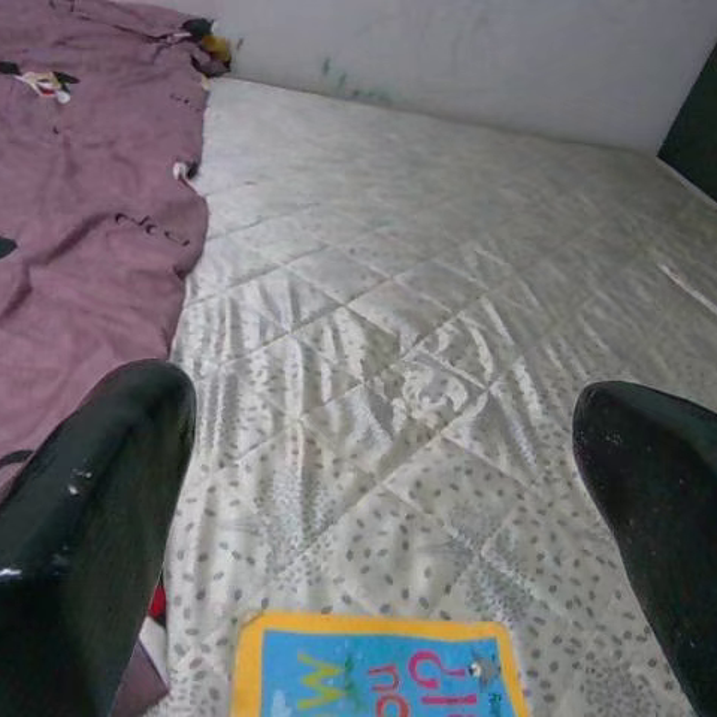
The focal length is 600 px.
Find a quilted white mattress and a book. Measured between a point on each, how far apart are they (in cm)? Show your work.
Quilted white mattress: pixel (413, 284), depth: about 77.1 cm
Book: pixel (303, 665), depth: about 37.7 cm
Difference in the image plane: about 30.6 cm
Depth difference = 77.1 - 37.7 = 39.4 cm
Distance = sqrt(difference in the image plane^2 + depth difference^2) = sqrt(30.6^2 + 39.4^2) = 49.9 cm
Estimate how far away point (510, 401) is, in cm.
63.2
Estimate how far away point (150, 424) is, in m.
0.081
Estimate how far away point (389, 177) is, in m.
1.028
